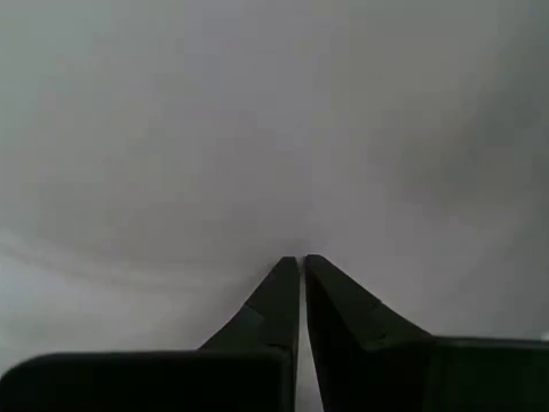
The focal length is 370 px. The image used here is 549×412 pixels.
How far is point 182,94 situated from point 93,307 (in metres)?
0.074

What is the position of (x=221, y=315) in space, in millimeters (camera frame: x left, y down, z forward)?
(18, 36, 123)

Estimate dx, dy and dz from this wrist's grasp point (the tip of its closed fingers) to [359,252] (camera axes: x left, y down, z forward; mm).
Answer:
(-19, -4, 7)

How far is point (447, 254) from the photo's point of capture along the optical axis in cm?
11.9

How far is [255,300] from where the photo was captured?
0.244ft

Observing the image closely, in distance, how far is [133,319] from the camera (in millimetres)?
120

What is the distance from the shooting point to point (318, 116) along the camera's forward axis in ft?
0.324

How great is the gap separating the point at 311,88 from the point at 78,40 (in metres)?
0.058

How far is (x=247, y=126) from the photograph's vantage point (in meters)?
0.098

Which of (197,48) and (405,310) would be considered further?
(405,310)

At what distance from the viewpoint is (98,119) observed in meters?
0.095

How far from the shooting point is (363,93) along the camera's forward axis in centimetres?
9.7

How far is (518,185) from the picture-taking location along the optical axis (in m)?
0.111

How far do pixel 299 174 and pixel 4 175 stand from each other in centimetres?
8.1

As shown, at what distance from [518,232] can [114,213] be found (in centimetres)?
12.4

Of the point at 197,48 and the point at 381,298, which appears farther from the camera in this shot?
the point at 381,298

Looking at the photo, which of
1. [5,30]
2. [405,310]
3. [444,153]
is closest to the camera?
[5,30]

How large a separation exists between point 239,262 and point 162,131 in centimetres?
4.6

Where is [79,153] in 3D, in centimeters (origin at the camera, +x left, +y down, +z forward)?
(5.3, -1.4, 9.8)

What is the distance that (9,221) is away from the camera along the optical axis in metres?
0.104

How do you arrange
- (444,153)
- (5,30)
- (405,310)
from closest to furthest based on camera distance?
(5,30) < (444,153) < (405,310)

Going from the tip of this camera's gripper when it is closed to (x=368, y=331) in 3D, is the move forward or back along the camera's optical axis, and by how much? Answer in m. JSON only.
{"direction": "back", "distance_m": 0.047}

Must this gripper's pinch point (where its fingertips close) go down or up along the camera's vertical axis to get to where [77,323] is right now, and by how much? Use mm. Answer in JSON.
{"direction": "down", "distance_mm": 19}

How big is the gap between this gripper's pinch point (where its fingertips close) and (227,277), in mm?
24

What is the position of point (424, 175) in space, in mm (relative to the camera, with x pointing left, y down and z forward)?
(-43, -9, 107)

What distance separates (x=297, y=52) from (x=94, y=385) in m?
0.083

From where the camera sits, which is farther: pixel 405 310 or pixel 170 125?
pixel 405 310
